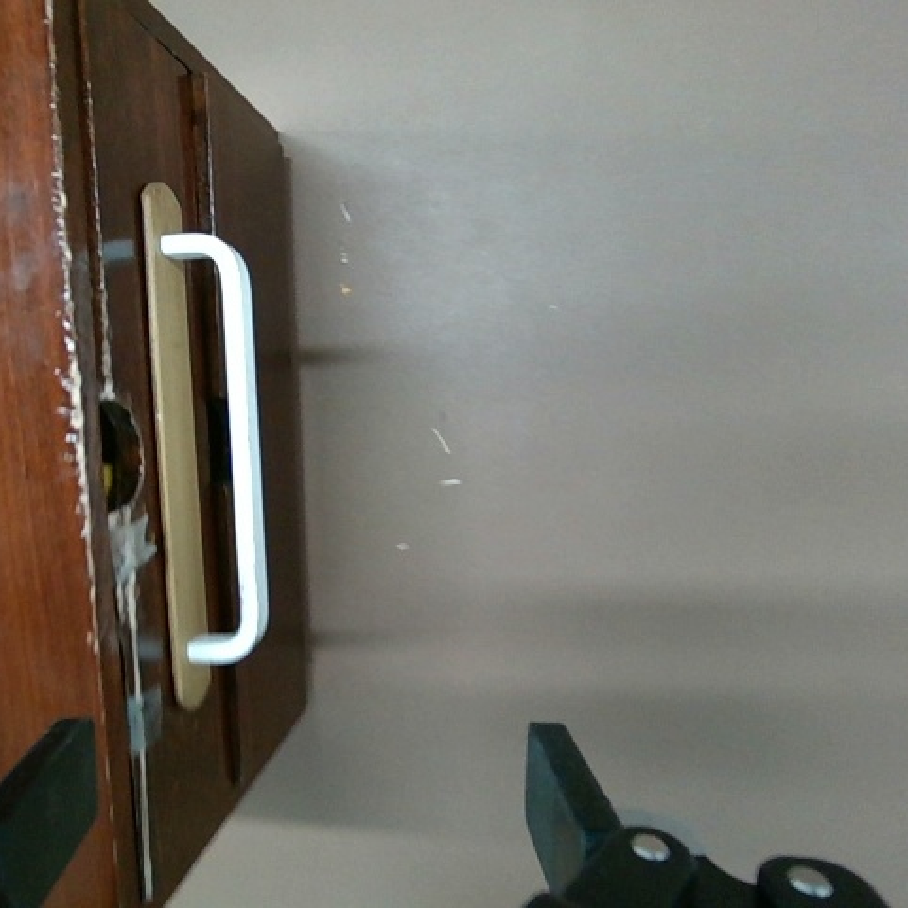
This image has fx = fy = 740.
Question: aligned with the handle at 244,456 within 30 mm?
Answer: no

Question: Checking: how far is the handle at 244,456 from my camera right now (mm)?
Answer: approximately 275 mm

